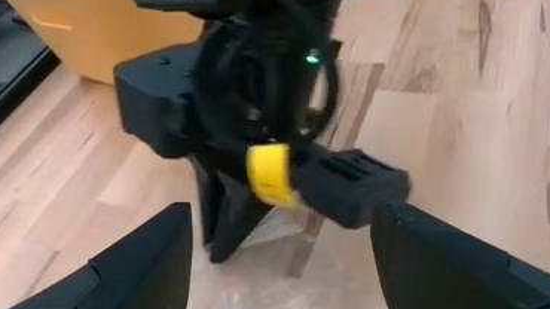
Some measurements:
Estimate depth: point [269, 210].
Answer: The depth is 28.6 cm.
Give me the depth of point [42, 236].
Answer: Maybe 34.8 cm.
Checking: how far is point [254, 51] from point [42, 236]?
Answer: That's roughly 24.3 cm.
